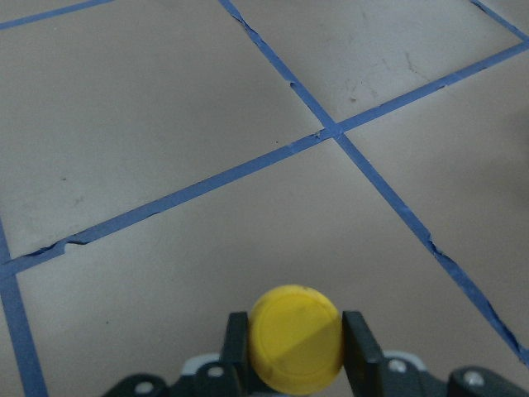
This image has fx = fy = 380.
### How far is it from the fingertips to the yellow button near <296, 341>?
~1.9 cm

